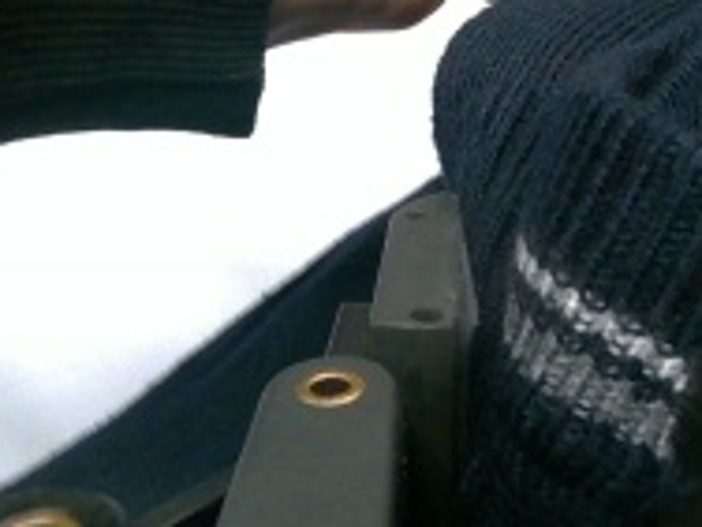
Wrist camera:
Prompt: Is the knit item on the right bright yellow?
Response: No, the knit item on the right is dark navy with pale stripes.

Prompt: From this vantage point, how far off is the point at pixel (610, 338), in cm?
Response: 7.5

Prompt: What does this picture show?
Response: A close-up of dark grey gripper parts beside a navy ribbed knit item with pale stripes, with more dark fabric and part of a person's skin against a bright white background.

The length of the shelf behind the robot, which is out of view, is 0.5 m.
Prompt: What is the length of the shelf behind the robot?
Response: The shelf behind the robot is 0.5 m long.

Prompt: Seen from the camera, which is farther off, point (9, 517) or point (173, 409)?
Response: point (173, 409)

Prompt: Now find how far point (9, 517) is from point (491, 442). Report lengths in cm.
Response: 4.3

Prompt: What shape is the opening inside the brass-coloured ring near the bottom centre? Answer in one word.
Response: Round

